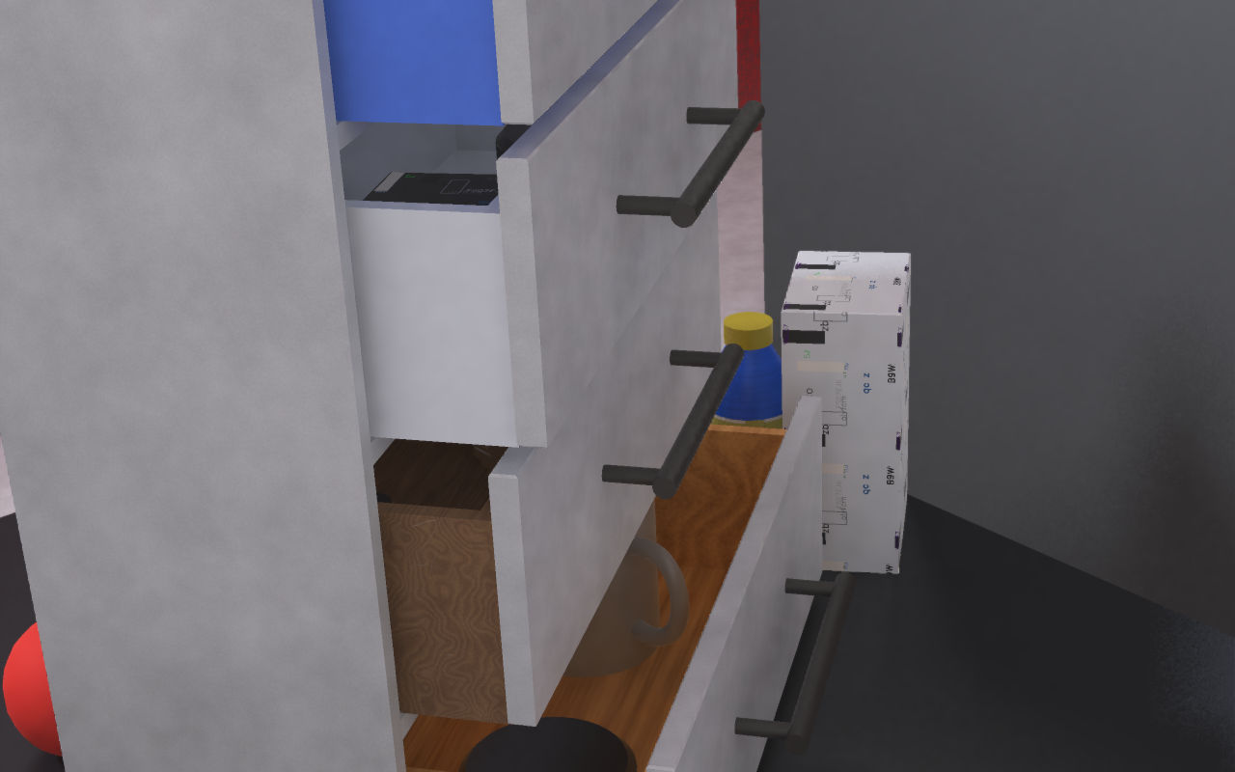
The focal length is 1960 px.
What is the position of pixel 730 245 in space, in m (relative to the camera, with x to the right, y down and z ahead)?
(0.238, -0.295, 4.122)

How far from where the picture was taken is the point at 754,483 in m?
1.132

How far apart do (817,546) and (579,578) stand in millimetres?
314

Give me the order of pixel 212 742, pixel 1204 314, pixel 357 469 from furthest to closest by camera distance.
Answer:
pixel 1204 314 > pixel 212 742 > pixel 357 469

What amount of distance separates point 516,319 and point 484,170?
1.145 feet

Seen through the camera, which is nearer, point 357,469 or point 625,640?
point 357,469

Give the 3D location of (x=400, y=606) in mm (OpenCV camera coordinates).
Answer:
(-87, 89, 791)

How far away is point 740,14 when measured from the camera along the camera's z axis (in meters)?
4.711

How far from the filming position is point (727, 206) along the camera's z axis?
4.351 metres

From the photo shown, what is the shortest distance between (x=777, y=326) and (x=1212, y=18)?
536mm

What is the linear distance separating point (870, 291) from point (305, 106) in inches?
20.21

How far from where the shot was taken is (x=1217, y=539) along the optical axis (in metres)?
1.409

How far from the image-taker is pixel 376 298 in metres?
0.736

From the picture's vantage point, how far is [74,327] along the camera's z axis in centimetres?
75.6

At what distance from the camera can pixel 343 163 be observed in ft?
3.081

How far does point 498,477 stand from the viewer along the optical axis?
2.467 ft

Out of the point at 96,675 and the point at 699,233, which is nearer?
the point at 96,675

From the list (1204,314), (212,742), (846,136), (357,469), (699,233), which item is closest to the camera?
(357,469)

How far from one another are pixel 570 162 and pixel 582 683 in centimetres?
39.3

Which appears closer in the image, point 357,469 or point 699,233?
point 357,469

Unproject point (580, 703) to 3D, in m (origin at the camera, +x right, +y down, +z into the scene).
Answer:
(-0.020, 0.168, 1.036)

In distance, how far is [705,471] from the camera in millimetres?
1137

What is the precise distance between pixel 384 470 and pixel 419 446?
31 millimetres
